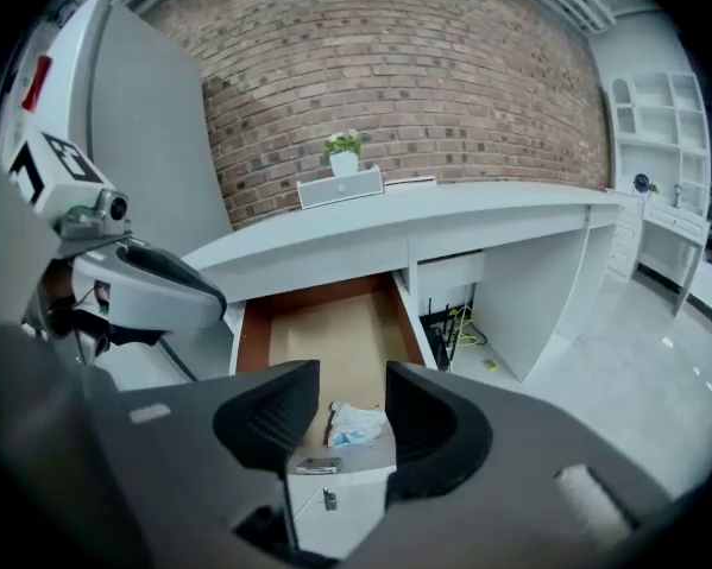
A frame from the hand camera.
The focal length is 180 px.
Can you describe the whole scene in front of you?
I'm looking at a white desk against a brick wall, with one of its drawers pulled open and a white and blue packet near the drawer's front. A small plant in a white pot stands on top of the desk, and another gripper with a black-and-white marker is on the left. Farther off on the right there is a white shelving unit on a shiny pale floor.

Find the distance between the small potted plant seen at [344, 149] and the camera. [inches]
17.9 inches

How far are the spot at [205, 330] and the white box seen at [341, 187] from each other (inches)?
22.0 inches

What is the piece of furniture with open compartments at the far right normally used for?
It is normally used for storing and displaying things such as books or ornaments.

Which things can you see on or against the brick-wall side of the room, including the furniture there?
A white desk, a potted plant and a small white drawer box

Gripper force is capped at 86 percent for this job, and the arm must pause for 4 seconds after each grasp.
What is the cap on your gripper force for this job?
86 percent

